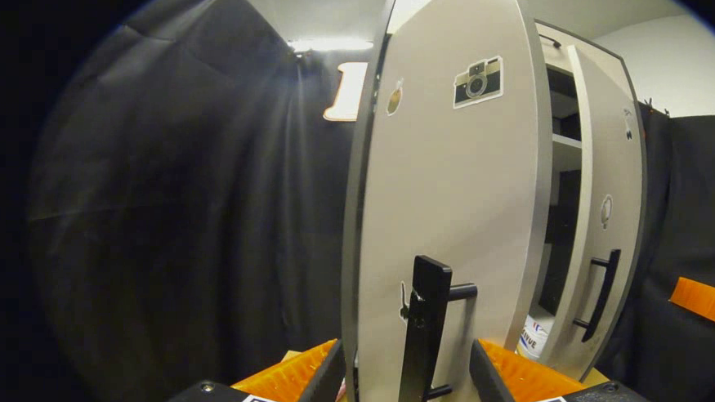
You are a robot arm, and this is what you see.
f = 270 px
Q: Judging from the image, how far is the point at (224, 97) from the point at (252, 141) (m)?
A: 0.193 m
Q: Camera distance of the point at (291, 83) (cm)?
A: 81.9 cm
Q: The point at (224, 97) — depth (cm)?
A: 52.9 cm
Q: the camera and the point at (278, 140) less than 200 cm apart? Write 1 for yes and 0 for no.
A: 1
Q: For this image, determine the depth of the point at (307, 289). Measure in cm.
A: 78.4 cm
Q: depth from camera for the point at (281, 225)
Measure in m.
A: 0.805 m
